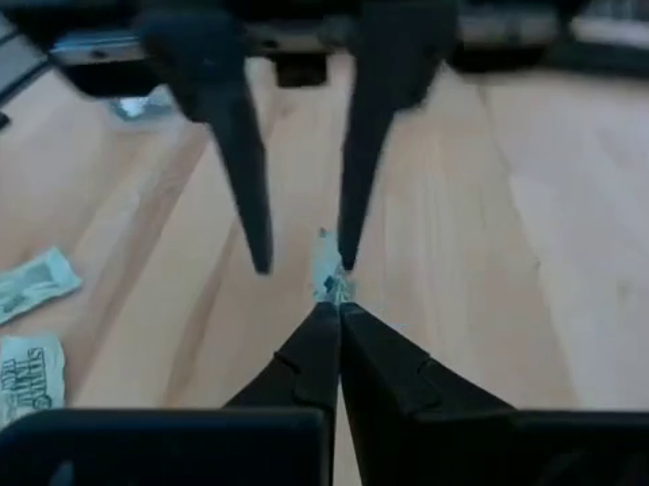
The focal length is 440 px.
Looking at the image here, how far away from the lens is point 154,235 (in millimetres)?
263

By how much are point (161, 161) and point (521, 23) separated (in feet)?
0.822

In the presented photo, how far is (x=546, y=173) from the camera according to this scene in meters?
0.353

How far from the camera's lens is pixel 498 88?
1.483ft

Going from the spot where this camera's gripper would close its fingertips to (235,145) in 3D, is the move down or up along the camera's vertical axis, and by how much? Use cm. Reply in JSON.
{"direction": "up", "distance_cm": 4.9}

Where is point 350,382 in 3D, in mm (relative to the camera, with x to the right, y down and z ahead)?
(5, 28, 87)

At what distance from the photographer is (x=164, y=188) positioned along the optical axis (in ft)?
0.968

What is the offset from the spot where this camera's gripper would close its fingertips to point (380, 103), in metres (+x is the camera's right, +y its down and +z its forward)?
(0.014, -0.060, 0.021)

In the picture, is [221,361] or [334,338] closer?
[334,338]

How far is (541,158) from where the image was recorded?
366mm

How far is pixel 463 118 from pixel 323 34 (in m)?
0.289

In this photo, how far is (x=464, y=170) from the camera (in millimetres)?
344

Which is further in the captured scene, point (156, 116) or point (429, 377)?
point (156, 116)

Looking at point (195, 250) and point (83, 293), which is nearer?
point (83, 293)

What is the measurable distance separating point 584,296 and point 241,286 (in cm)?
20.0

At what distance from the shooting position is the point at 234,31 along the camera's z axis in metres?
0.127

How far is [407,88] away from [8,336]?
0.709 ft

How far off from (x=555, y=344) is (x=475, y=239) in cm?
8.0

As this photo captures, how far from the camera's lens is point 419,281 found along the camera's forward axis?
0.260m

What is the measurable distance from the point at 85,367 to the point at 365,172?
0.536ft

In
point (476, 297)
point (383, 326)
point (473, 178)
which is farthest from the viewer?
point (473, 178)

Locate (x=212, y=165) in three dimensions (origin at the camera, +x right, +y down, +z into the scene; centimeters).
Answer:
(-8.3, -5.8, 31.9)

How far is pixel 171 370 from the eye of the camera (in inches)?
7.98

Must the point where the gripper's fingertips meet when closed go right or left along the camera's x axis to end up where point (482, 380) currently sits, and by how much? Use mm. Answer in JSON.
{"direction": "right", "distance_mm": 74}

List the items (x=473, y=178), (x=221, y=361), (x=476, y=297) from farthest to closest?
(x=473, y=178)
(x=476, y=297)
(x=221, y=361)

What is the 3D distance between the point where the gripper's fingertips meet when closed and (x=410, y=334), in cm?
13.4

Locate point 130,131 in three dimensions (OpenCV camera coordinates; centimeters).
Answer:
(-15.6, -9.0, 34.0)
